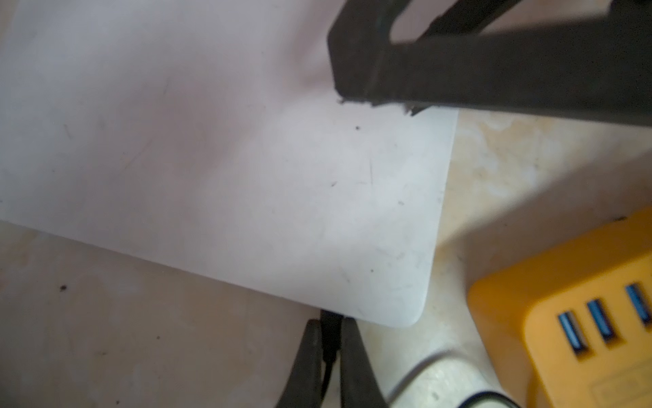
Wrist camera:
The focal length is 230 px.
Query: How far across, left or right, is the black charger plug at x=331, y=335 from the jaws? I need it in mm.
Result: Right by 1 mm
